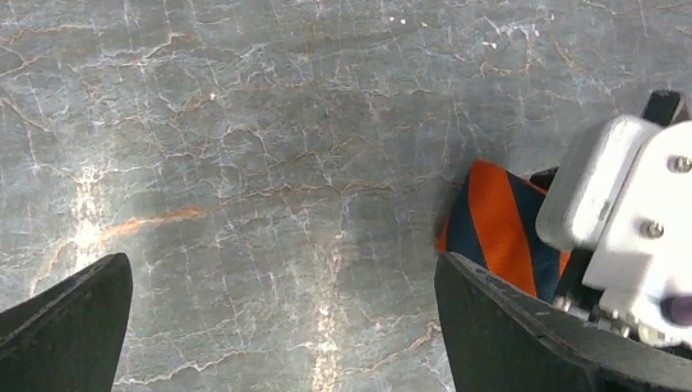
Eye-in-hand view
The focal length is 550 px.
Are the camera and the spot at pixel column 410, row 61 separated by more than 200 millimeters? True or false?
True
What's the camera depth reading for the spot at pixel column 613, row 386? Reply in plain English.
Roughly 73 millimeters from the viewpoint.
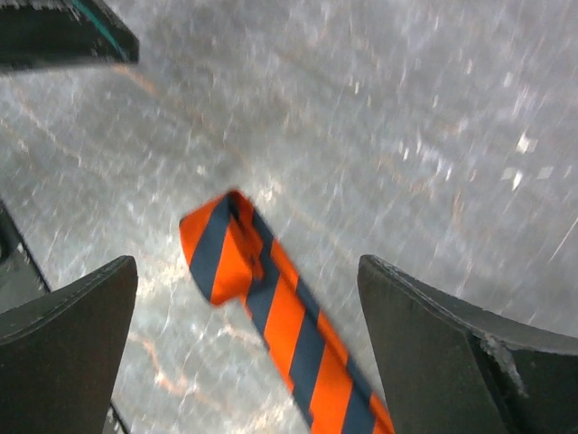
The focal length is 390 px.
Are the camera and the spot at pixel column 373, row 316 separated by more than 90 millimeters? True or false?
True
What's the camera depth reading for the spot at pixel column 87, row 363? Reply in plain English.
Roughly 97 millimeters from the viewpoint.
